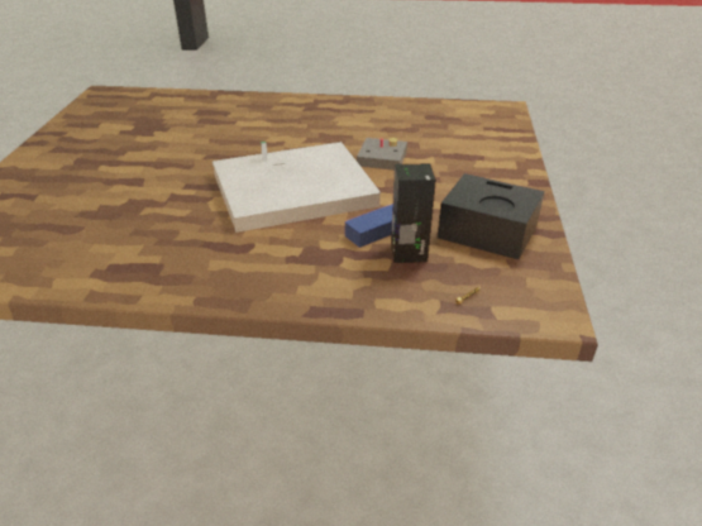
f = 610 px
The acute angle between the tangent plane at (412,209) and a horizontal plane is 90°.
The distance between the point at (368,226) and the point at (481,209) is 14.7cm.
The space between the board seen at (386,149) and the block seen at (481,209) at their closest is 14.0cm.
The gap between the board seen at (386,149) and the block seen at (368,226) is 14.5cm.
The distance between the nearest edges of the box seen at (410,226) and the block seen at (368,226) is 1.8cm.
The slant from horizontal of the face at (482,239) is 90°.
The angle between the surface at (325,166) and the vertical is 90°.
